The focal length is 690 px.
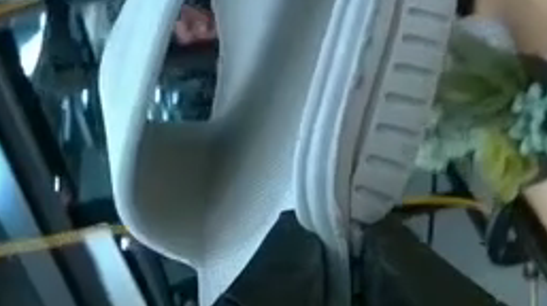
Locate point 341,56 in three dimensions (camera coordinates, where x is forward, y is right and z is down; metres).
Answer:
(0.099, 0.010, -0.014)

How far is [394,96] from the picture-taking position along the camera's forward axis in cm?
10.1

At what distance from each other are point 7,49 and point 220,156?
122.78 inches

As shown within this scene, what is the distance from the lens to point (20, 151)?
3273 mm

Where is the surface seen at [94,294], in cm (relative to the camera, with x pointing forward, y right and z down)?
(379.3, -97.8, 77.1)

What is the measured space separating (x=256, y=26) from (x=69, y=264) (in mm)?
3718

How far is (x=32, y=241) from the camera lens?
353.1cm

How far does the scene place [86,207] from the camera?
350.0cm

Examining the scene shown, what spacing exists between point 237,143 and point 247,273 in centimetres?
7.7

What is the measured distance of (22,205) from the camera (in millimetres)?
3416

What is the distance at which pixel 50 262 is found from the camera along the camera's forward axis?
142.76 inches

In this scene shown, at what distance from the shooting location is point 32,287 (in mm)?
3679

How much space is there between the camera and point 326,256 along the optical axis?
0.303 feet

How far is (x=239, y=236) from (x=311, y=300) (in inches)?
2.89

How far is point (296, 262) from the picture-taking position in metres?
0.083

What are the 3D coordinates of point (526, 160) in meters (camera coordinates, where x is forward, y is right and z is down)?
(0.514, 0.189, 0.005)
